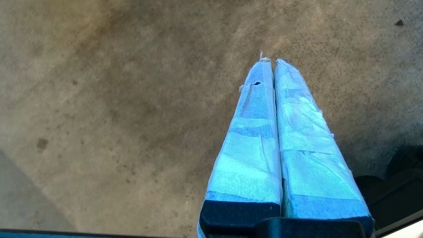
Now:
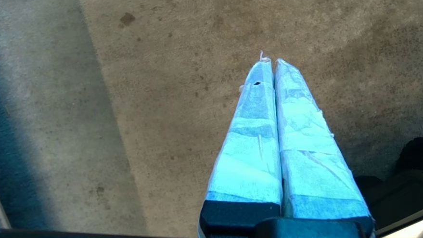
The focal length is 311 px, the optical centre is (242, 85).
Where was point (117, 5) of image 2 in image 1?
[28, 136]
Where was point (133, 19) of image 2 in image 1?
[46, 141]
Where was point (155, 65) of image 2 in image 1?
[82, 171]
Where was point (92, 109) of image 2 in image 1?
[51, 225]
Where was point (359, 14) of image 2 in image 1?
[231, 57]
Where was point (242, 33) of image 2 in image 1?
[139, 116]
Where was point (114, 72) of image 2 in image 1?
[53, 190]
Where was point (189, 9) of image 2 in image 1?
[86, 115]
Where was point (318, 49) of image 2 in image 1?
[211, 102]
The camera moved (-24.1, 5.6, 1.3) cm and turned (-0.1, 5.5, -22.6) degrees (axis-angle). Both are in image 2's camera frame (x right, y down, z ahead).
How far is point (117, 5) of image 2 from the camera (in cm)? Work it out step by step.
In image 1: (28, 136)
Lens distortion: small
Without the rotation = (28, 136) rotated by (0.1, -5.5, 22.6) degrees = (-22, 40)
Parallax in x = -22 - 117 = -139 px
Pixels from centre = -22 - 242 = -264 px
Depth = (focal length * move right - pixels from centre * move ahead) / parallax = (311 * (-24.1) - (-264) * 1.3) / (-139) = (-7495.1 - (-343.2)) / (-139) = -7151.9 / (-139) = 51.5 cm
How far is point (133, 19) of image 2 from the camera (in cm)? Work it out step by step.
In image 1: (46, 141)
Lens distortion: small
Without the rotation = (46, 141) rotated by (0.1, -5.5, 22.6) degrees = (-5, 53)
Parallax in x = -5 - 133 = -138 px
Pixels from centre = -5 - 242 = -247 px
Depth = (focal length * move right - pixels from centre * move ahead) / parallax = (311 * (-24.1) - (-247) * 1.3) / (-138) = (-7495.1 - (-321.1)) / (-138) = -7174 / (-138) = 52.0 cm
